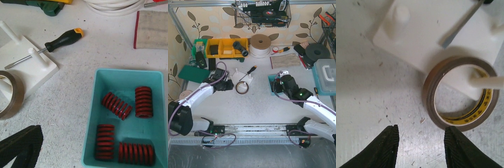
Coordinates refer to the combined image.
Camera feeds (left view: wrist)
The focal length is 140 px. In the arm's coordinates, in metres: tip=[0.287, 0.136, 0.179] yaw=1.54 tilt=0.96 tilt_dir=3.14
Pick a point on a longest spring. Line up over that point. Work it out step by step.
Longest spring: pixel (135, 154)
Spot straight below the gripper: (111, 145)
Error right in the picture: about 0.035 m
Error up in the picture: about -0.012 m
Picture right, in the arm's axes = (cos(yaw), sin(yaw)) = (cos(1.54), sin(1.54)) = (0.031, 1.000)
Picture up, in the arm's axes = (-sin(yaw), cos(yaw)) = (-1.000, 0.031)
Move = error right * picture right + error up * picture up = 0.035 * (0.031, 1.000) + (-0.012) * (-1.000, 0.031) = (0.013, 0.035) m
New position = tip + move = (0.287, 0.136) + (0.013, 0.035) = (0.300, 0.171) m
Length of the move = sqrt(0.013^2 + 0.035^2) = 0.037 m
Lined up before moving (within 0.02 m)? 0.037 >= 0.02, so no
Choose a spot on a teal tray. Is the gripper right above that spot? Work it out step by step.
Teal tray: pixel (128, 71)
Spot straight below the gripper: (111, 145)
Error right in the picture: about 0.030 m
Error up in the picture: about 0.106 m
Picture right, in the arm's axes = (cos(yaw), sin(yaw)) = (cos(1.54), sin(1.54)) = (0.031, 1.000)
Picture up, in the arm's axes = (-sin(yaw), cos(yaw)) = (-1.000, 0.031)
Move = error right * picture right + error up * picture up = 0.030 * (0.031, 1.000) + 0.106 * (-1.000, 0.031) = (-0.105, 0.033) m
New position = tip + move = (0.287, 0.136) + (-0.105, 0.033) = (0.182, 0.169) m
Length of the move = sqrt((-0.105)^2 + 0.033^2) = 0.110 m
Lined up (within 0.02 m)? 0.110 >= 0.02, so no
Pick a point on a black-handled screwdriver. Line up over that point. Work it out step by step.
Black-handled screwdriver: pixel (63, 39)
Spot straight below the gripper: (111, 145)
Error right in the picture: about -0.109 m
Error up in the picture: about 0.226 m
Picture right, in the arm's axes = (cos(yaw), sin(yaw)) = (cos(1.54), sin(1.54)) = (0.031, 1.000)
Picture up, in the arm's axes = (-sin(yaw), cos(yaw)) = (-1.000, 0.031)
Move = error right * picture right + error up * picture up = -0.109 * (0.031, 1.000) + 0.226 * (-1.000, 0.031) = (-0.229, -0.102) m
New position = tip + move = (0.287, 0.136) + (-0.229, -0.102) = (0.058, 0.034) m
Length of the move = sqrt((-0.229)^2 + (-0.102)^2) = 0.251 m
Lined up before moving (within 0.02 m)? 0.251 >= 0.02, so no
